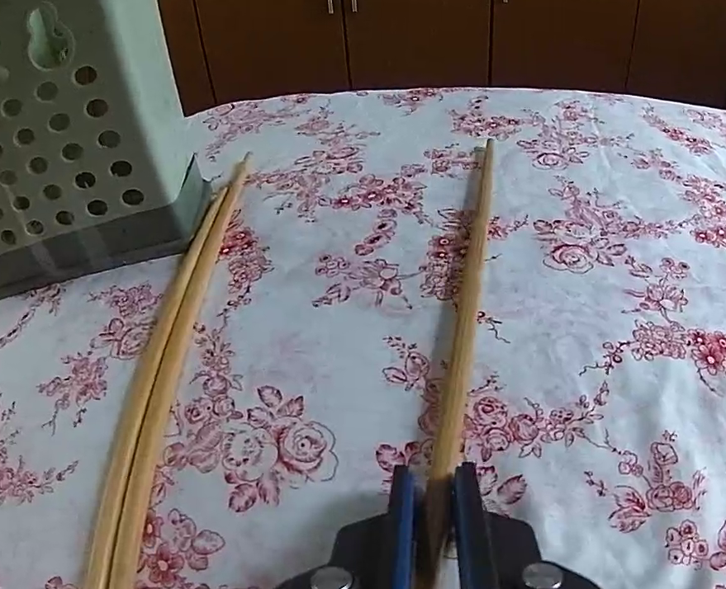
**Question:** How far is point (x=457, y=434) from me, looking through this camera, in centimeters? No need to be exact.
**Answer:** Somewhere near 13 cm.

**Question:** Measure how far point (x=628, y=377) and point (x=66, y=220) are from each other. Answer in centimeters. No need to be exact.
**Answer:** Close to 23 cm.

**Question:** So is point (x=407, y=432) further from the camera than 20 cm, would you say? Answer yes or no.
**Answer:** no

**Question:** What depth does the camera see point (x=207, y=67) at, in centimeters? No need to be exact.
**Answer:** It's roughly 125 cm from the lens.

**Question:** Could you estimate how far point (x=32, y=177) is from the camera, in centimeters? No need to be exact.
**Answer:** Estimated at 18 cm.

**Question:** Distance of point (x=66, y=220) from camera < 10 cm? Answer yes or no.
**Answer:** no

